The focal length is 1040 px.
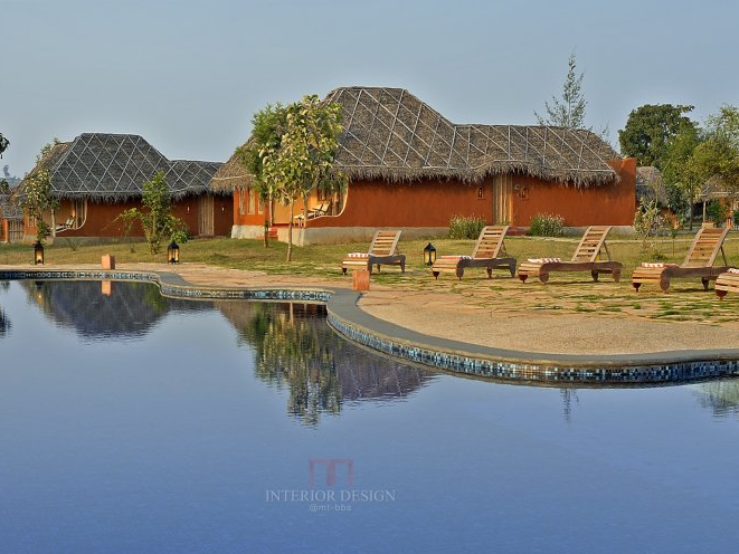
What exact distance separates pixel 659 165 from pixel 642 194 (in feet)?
58.1

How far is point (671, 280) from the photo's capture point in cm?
1976

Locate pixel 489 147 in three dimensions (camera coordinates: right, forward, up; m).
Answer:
(4.36, 37.97, 4.71)

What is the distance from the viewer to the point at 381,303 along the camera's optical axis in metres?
15.0

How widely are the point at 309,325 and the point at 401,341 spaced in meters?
3.42

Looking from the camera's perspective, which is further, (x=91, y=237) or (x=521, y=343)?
(x=91, y=237)

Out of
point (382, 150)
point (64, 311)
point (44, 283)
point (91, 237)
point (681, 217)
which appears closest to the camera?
point (64, 311)

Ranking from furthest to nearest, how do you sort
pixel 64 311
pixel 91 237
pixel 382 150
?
pixel 91 237 > pixel 382 150 > pixel 64 311

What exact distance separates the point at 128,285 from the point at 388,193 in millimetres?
15740

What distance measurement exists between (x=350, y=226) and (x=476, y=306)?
20905mm

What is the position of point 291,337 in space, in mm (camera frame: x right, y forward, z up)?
(-963, 12707, -749)

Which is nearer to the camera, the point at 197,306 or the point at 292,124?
the point at 197,306

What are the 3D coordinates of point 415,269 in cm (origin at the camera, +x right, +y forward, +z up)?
(106, 2407, 17)

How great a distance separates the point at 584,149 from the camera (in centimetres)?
3977

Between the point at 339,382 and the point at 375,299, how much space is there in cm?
616

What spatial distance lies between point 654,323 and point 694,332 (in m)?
0.80

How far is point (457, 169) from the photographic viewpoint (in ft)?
119

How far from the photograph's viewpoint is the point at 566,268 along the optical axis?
60.8 feet

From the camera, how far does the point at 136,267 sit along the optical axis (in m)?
26.0

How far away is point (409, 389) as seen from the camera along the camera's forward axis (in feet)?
30.0

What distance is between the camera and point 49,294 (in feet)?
63.9

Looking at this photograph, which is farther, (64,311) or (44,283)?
(44,283)

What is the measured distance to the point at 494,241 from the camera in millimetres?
20717
